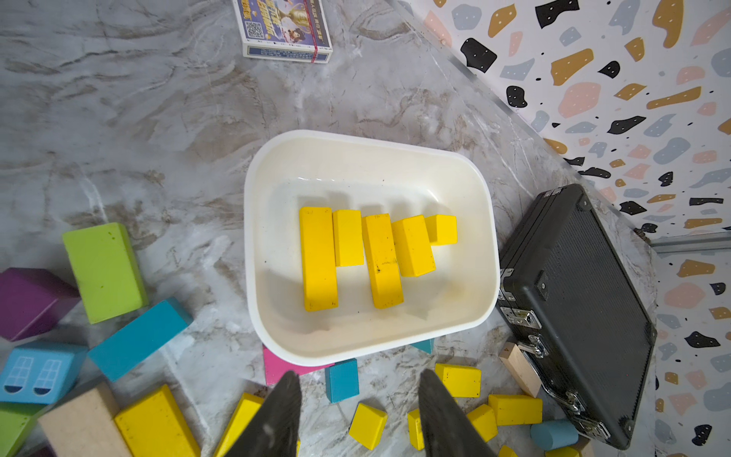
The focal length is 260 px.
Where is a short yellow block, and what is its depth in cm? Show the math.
Location: (369, 419)
Endpoints: (352, 422), (382, 432)
Size in the image = sqrt((382 - 352)^2 + (432 - 422)^2) = 32 px
Physical size: about 2.9 cm
Distance = focal length * physical size / size in the image = 260 * 2.9 / 32 = 23.6 cm
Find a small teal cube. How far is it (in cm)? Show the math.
Location: (341, 375)
Endpoints: (325, 382), (358, 379)
Size in the image = sqrt((358 - 325)^2 + (382 - 379)^2) = 33 px
Physical size: about 3.0 cm
Distance = focal length * physical size / size in the image = 260 * 3.0 / 33 = 23.6 cm
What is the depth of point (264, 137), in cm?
24.0
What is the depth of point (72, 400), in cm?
16.3
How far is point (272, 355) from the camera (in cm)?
21.1
